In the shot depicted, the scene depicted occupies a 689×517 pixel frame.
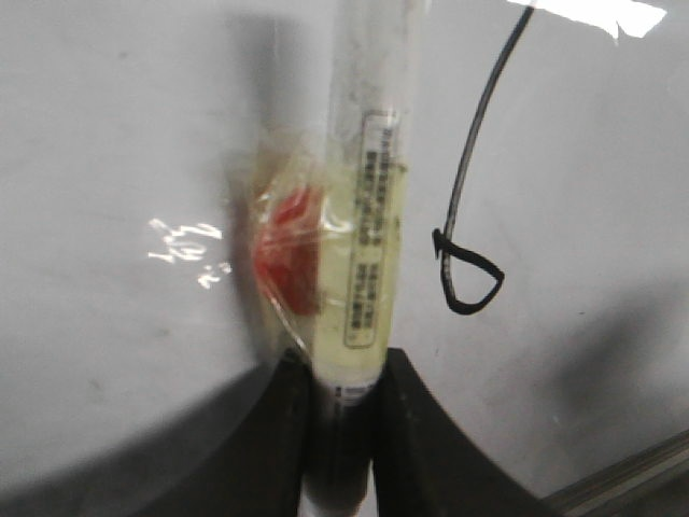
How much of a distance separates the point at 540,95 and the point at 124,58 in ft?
0.370

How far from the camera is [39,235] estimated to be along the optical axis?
94 mm

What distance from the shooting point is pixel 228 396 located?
120mm

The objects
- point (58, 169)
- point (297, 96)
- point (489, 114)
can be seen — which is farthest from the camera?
point (489, 114)

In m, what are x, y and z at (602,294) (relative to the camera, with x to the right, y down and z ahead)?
(0.091, 0.020, 0.190)

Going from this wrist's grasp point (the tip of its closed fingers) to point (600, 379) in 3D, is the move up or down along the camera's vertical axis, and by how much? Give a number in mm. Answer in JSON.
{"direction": "down", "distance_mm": 21}

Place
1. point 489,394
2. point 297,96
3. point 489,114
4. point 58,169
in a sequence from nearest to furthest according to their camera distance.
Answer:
1. point 58,169
2. point 297,96
3. point 489,114
4. point 489,394

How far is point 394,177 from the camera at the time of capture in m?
0.105

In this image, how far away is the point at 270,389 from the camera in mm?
93

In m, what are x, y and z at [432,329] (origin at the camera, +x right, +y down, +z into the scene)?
(0.024, 0.026, 0.148)

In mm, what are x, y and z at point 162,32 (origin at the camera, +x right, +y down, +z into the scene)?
(-34, -38, 98)

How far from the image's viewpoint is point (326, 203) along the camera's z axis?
104 mm

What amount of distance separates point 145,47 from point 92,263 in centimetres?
4.1

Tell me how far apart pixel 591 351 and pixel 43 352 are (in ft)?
0.568

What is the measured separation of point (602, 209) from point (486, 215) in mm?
55

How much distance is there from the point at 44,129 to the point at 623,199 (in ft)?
0.579

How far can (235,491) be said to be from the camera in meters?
0.065

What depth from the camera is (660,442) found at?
245 millimetres

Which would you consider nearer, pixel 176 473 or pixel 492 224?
pixel 176 473

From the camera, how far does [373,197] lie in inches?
4.02

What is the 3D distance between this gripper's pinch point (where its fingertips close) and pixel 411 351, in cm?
3.4

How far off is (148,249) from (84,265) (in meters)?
0.011

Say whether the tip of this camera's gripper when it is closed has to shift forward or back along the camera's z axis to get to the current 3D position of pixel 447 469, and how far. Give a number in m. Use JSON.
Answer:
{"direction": "back", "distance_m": 0.044}

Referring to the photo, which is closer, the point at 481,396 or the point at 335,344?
the point at 335,344

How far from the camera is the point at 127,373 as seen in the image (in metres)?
0.107

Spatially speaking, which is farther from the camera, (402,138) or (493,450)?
(493,450)

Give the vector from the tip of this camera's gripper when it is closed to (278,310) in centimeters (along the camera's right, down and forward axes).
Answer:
(-1.3, -1.8, -0.6)
